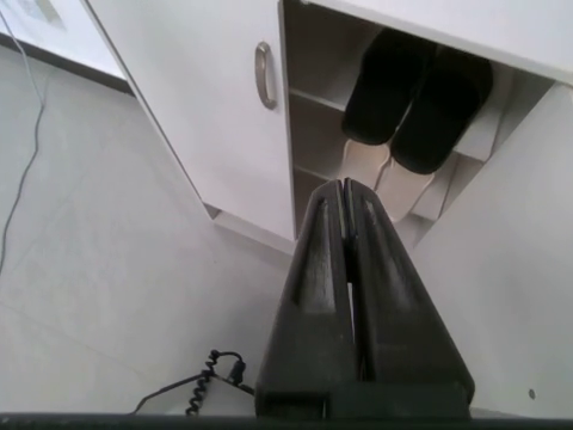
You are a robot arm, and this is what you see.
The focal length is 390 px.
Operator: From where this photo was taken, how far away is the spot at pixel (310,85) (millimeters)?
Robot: Estimated at 600 mm.
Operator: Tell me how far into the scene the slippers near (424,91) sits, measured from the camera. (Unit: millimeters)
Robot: 538 mm.
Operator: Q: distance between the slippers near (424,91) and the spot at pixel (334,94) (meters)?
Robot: About 0.132 m apart.
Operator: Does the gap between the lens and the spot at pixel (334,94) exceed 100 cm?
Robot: Nope
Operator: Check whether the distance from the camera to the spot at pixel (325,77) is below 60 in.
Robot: Yep
